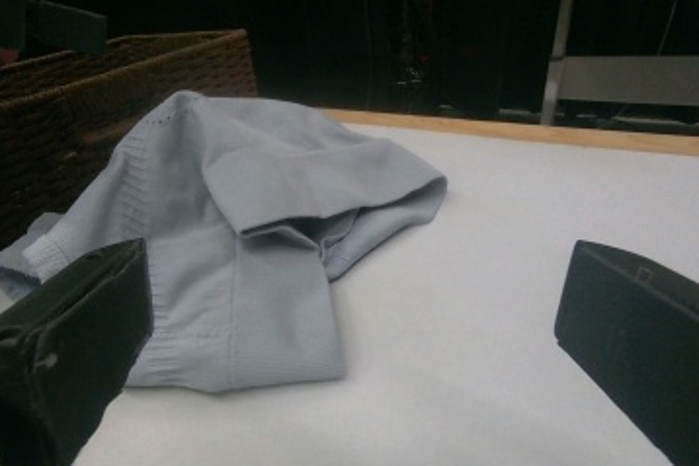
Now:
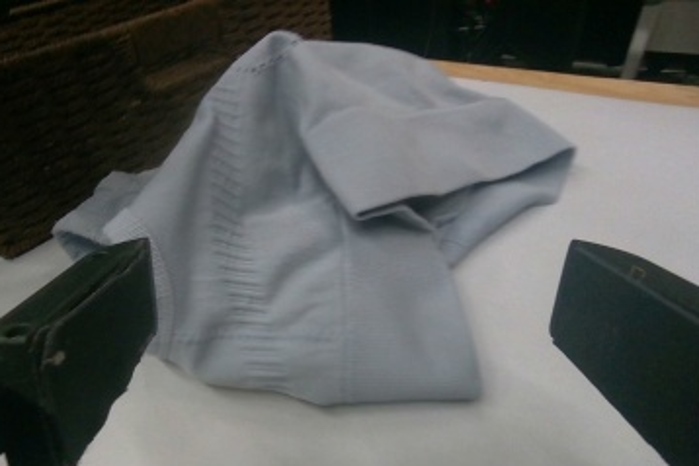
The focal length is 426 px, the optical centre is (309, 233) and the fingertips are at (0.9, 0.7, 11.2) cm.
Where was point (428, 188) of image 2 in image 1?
[309, 211]
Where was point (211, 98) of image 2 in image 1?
[123, 145]
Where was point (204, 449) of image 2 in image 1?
[110, 439]
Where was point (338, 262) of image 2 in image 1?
[230, 274]
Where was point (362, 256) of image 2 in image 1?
[250, 268]
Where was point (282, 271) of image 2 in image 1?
[181, 284]
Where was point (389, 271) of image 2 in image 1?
[273, 280]
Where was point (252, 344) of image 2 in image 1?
[154, 344]
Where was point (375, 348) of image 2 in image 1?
[255, 339]
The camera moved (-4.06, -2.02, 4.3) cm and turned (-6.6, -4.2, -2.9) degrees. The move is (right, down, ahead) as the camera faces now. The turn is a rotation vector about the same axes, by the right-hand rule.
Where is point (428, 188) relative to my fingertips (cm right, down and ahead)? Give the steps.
Same point in image 1: (309, 211)
Lens distortion: small
Corrected for the turn = (309, 211) rotated by (6.6, 4.2, 2.9) degrees = (343, 162)
Parallax in x = 343 − 428 = -85 px
Pixels from centre = 343 − 309 = 34 px
Depth = (focal length × move right − pixels from centre × move ahead) / parallax = (426 × (-4.06) − 34 × 4.3) / (-85) = (-1729.56 − 146.2) / (-85) = -1875.76 / (-85) = 22.1 cm
Right of the camera = (x − centre x) × depth / focal length = (428 − 309) × 22.1 / 426 = 6.2 cm
Down from the camera = (y − centre y) × depth / focal length = (188 − 233) × 22.1 / 426 = -2.3 cm
From the fingertips = (right, down, depth) − fingertips = (6.2, -2.3, 22.1) − (0.9, 0.7, 11.2) = (5.3, -3.0, 10.9) cm
Between the fingers? no
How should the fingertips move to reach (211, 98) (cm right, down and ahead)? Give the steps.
Same point in image 1: (123, 145)
Lens distortion: small
Corrected for the turn = (123, 145) rotated by (6.6, 4.2, 2.9) degrees = (160, 87)
Parallax in x = 160 − 211 = -51 px
Pixels from centre = 160 − 309 = -149 px
Depth = (focal length × move right − pixels from centre × move ahead) / parallax = (426 × (-4.06) − (-149) × 4.3) / (-51) = (-1729.56 − (-640.7)) / (-51) = -1088.86 / (-51) = 21.4 cm
Right of the camera = (x − centre x) × depth / focal length = (211 − 309) × 21.4 / 426 = -4.9 cm
Down from the camera = (y − centre y) × depth / focal length = (98 − 233) × 21.4 / 426 = -6.8 cm
From the fingertips = (right, down, depth) − fingertips = (-4.9, -6.8, 21.4) − (0.9, 0.7, 11.2) = (-5.8, -7.5, 10.2) cm
Between the fingers? no
